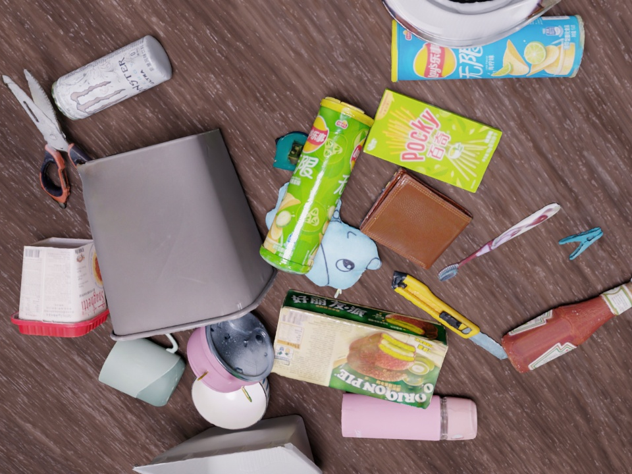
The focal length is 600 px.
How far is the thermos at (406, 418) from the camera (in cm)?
91.5
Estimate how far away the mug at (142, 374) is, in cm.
92.1
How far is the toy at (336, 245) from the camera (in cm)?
82.6
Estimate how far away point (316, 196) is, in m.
0.725
